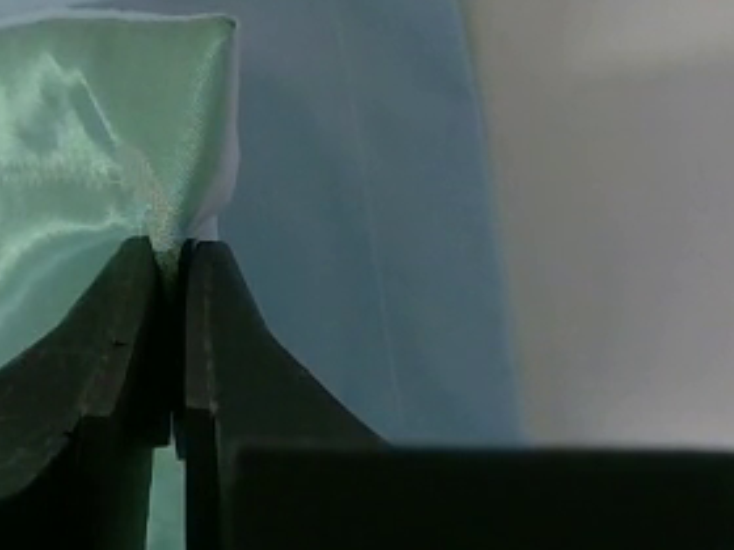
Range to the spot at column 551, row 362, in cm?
24.5 centimeters
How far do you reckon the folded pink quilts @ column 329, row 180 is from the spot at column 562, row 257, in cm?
Not in the image
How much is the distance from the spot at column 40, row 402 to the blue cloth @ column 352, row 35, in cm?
17.3 centimeters
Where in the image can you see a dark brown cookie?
No dark brown cookie visible
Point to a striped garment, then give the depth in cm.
No striped garment visible
